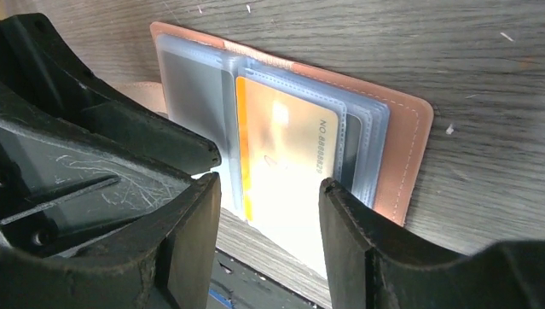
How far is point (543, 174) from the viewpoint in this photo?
0.349 ft

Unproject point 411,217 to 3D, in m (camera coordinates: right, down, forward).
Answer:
(0.055, 0.025, 0.147)

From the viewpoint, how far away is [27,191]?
156mm

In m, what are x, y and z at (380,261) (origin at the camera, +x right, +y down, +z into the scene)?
(0.020, 0.019, 0.067)

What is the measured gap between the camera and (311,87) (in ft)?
0.476

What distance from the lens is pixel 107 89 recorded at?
7.29 inches

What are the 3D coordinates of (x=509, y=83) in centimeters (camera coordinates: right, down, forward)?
(6.7, -2.0, 10.2)

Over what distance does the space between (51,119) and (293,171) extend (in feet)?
0.338

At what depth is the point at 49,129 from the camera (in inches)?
5.56

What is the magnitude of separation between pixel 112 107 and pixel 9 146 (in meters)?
0.046

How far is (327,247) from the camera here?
127 millimetres

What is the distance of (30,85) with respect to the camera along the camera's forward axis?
0.588 feet

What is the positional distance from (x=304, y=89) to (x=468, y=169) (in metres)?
0.066

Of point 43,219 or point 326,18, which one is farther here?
point 43,219

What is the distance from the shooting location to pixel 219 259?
297 mm

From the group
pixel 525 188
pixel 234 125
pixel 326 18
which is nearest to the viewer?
pixel 525 188

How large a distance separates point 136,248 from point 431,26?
101mm

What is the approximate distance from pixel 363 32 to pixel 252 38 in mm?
57

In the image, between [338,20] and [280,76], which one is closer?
[338,20]

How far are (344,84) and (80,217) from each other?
0.414 feet

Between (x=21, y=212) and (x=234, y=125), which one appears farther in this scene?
(x=234, y=125)

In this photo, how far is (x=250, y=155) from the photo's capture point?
0.614ft

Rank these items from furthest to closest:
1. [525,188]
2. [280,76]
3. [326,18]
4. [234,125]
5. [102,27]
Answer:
[102,27]
[234,125]
[280,76]
[326,18]
[525,188]
